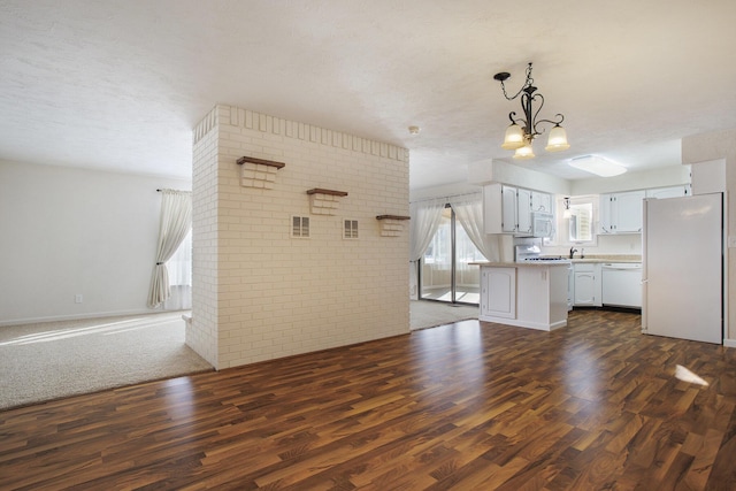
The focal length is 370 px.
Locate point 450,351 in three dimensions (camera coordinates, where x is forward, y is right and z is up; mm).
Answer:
(4273, 939, -1208)

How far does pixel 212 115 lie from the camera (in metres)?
3.87

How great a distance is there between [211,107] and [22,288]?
4831mm

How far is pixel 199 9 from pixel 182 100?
1.53 m

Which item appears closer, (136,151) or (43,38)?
(43,38)

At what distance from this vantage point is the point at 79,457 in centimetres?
214

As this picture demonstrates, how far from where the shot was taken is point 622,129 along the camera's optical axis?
4.46 meters

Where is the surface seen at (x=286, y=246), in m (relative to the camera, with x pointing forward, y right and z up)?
(4.19, -0.91, -0.01)

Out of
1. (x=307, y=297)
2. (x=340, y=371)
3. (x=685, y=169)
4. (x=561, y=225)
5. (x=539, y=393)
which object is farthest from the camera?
(x=561, y=225)

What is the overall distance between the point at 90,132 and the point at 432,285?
21.8ft

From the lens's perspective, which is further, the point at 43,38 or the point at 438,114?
the point at 438,114

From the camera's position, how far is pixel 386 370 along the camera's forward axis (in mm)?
3615

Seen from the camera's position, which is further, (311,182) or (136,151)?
(136,151)

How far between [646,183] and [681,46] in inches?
198

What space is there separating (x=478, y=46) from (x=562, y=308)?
4.45 meters

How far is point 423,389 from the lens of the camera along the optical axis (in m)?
3.12

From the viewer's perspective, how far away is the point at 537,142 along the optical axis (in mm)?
5023

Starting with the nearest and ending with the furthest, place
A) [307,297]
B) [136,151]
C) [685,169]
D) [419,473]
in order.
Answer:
[419,473], [307,297], [136,151], [685,169]

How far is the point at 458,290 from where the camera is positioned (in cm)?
794

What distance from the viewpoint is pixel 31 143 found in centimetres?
487

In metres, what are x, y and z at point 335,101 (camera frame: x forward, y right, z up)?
(3.68, -0.32, 1.41)

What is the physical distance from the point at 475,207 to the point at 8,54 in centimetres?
664

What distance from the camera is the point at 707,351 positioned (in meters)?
4.27
